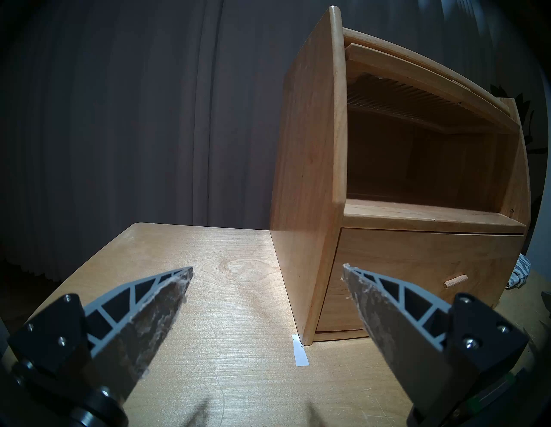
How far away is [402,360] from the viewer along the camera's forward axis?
60mm

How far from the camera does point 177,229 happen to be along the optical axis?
0.51 metres

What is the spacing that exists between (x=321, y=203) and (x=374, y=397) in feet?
0.69

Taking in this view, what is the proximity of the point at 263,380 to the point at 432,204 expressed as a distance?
0.34 meters

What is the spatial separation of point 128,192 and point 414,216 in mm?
1150

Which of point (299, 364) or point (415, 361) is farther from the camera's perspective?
point (299, 364)

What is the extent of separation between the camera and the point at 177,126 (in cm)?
91.4

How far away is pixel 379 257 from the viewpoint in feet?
0.71

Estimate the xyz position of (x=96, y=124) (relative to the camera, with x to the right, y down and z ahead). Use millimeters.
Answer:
(-850, -428, 870)

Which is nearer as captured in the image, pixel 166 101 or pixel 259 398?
pixel 259 398

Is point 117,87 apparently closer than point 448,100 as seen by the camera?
No

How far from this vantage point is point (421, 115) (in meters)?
0.35

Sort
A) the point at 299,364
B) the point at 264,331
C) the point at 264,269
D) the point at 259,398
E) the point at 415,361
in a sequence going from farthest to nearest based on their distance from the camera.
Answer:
the point at 264,269, the point at 264,331, the point at 299,364, the point at 259,398, the point at 415,361

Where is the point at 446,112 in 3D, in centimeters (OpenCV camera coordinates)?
(28.7, -16.4, 29.1)

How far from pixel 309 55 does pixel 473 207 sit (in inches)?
16.87

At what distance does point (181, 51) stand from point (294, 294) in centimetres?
109.3

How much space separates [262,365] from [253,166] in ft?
2.87

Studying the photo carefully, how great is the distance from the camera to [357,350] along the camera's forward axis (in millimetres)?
239

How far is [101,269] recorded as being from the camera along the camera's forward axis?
321 millimetres

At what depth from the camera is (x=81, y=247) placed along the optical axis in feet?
3.36

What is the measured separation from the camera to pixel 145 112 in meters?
0.88

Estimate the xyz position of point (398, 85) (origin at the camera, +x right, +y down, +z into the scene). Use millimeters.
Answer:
(157, -159, 233)

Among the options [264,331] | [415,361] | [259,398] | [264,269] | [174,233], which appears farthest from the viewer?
[174,233]
